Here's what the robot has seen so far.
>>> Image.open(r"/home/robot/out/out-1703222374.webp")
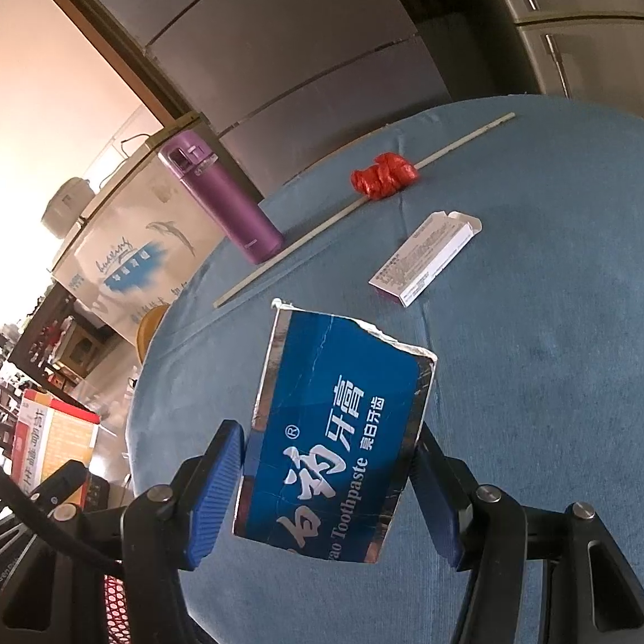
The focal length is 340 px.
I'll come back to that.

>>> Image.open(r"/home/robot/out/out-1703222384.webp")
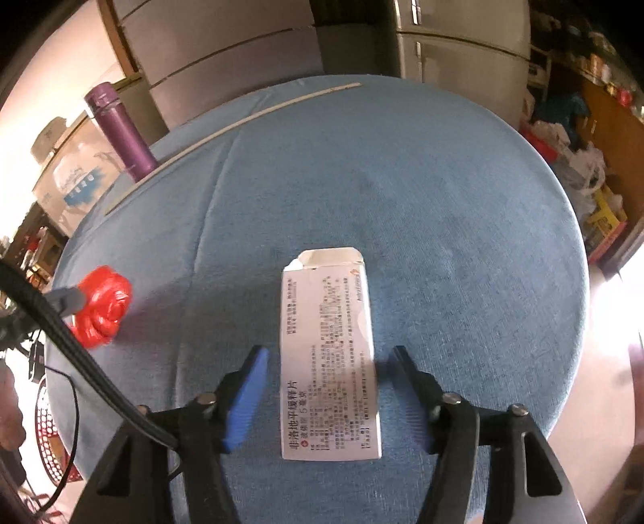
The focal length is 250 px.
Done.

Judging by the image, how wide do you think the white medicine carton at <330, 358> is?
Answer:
5 cm.
